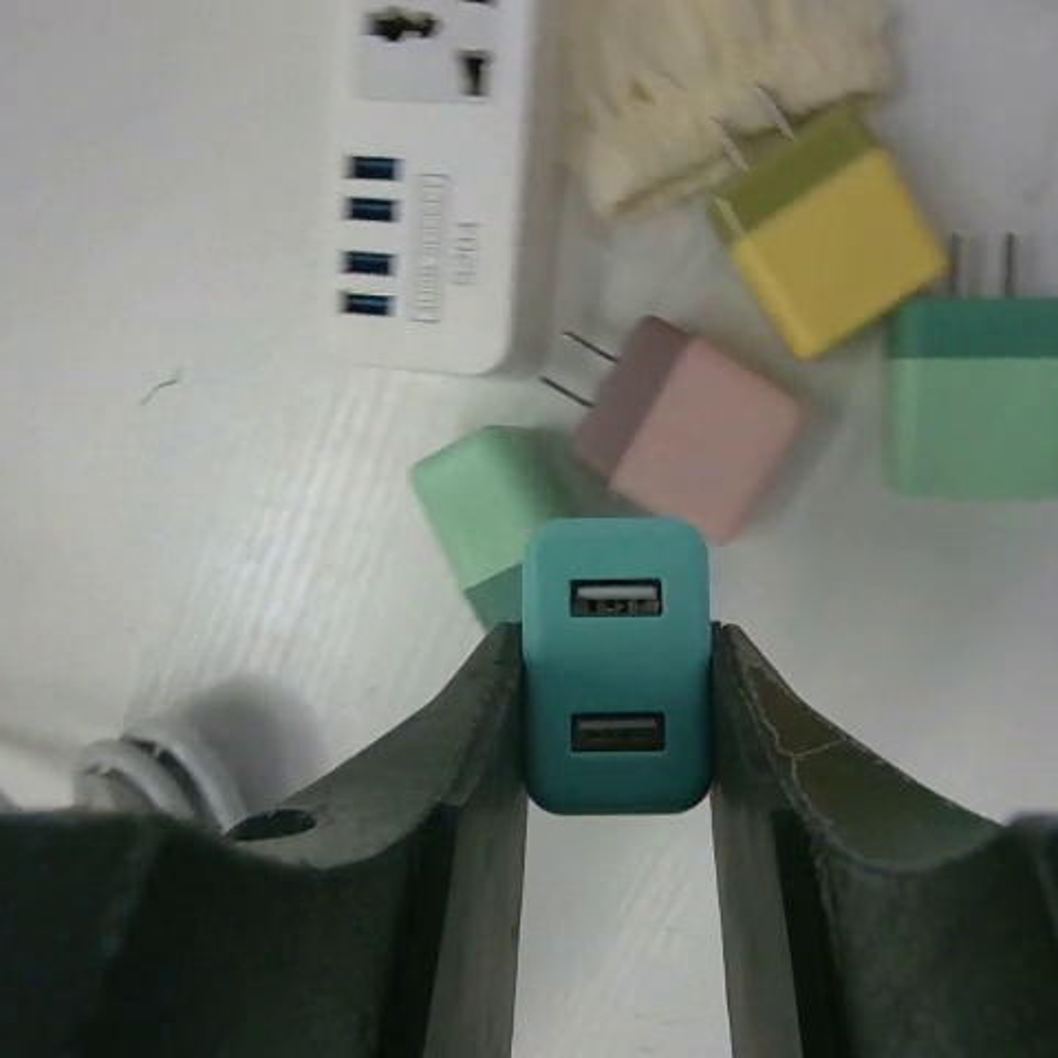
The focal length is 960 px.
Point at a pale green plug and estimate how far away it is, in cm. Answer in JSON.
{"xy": [490, 497], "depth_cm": 21.8}
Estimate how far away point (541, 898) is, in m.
0.269
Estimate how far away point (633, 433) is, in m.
0.225
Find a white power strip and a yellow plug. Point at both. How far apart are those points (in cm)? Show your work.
White power strip: pixel (437, 186), depth ~ 21.9 cm
Yellow plug: pixel (829, 241), depth ~ 21.5 cm
Difference in the image plane ~ 9.0 cm
Depth difference = 21.9 - 21.5 = 0.4 cm
Distance = sqrt(difference in the image plane**2 + depth difference**2) = sqrt(9.0**2 + 0.4**2) = 9.0 cm
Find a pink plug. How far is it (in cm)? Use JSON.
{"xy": [688, 430], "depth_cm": 22.4}
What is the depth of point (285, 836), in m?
0.069
